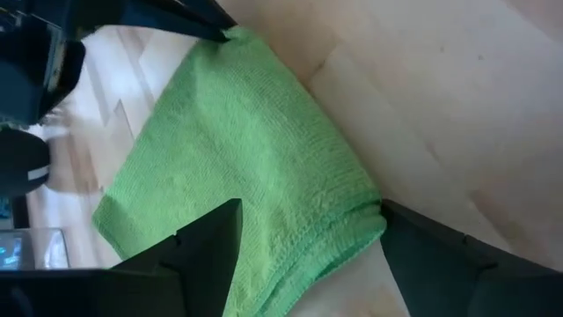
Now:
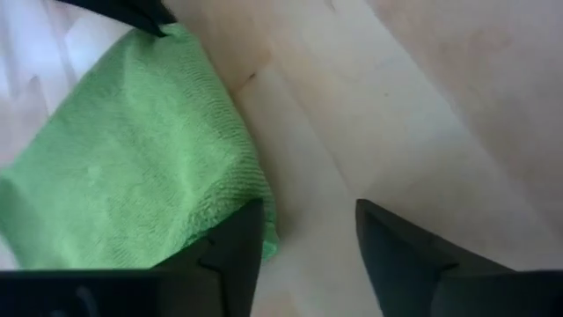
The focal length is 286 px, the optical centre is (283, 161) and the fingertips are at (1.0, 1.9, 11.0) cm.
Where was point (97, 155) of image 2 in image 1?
[179, 165]
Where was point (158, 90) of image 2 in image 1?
[230, 93]
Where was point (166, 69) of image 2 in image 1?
[235, 71]
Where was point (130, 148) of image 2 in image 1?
[208, 153]
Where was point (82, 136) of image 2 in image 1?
[165, 149]
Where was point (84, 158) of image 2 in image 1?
[169, 169]
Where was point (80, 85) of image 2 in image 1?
[159, 103]
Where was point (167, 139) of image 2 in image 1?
[242, 138]
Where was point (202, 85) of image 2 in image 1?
[273, 80]
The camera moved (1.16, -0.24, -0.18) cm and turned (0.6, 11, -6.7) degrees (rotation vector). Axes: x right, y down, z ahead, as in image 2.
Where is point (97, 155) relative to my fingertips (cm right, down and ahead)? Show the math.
In image 1: (179, 165)
Lens distortion: small, but the point shifts too little to triangulate reliably
Estimated depth ~ 16.1 cm
Right of the camera = (x - centre x) * depth / focal length = (97 - 283) * 16.1 / 286 = -10.5 cm
Down from the camera = (y - centre y) * depth / focal length = (155 - 161) * 16.1 / 286 = -0.3 cm
Offset = (right, down, depth) - fingertips = (-10.5, -0.3, 16.1) - (1.0, 1.9, 11.0) = (-11.5, -2.2, 5.1) cm
If I closed now, would that point be between the fingertips? no
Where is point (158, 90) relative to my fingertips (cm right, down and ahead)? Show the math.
In image 1: (230, 93)
Lens distortion: small
Corrected for the turn = (230, 93) rotated by (-0.6, -11, 6.7) degrees = (180, 83)
Disparity in x = 180 - 158 = 22 px
Pixels from centre = 180 - 283 = -103 px
Depth = (focal length * move right - pixels from centre * move ahead) / disparity = (286 * 1.16 - (-103) * (-0.18)) / 22 = (331.76 - 18.54) / 22 = 313.22 / 22 = 14.2 cm
Right of the camera = (x - centre x) * depth / focal length = (158 - 283) * 14.2 / 286 = -6.2 cm
Down from the camera = (y - centre y) * depth / focal length = (90 - 161) * 14.2 / 286 = -3.5 cm
Offset = (right, down, depth) - fingertips = (-6.2, -3.5, 14.2) - (1.0, 1.9, 11.0) = (-7.2, -5.4, 3.2) cm
If I closed now, would that point be between the fingertips? no
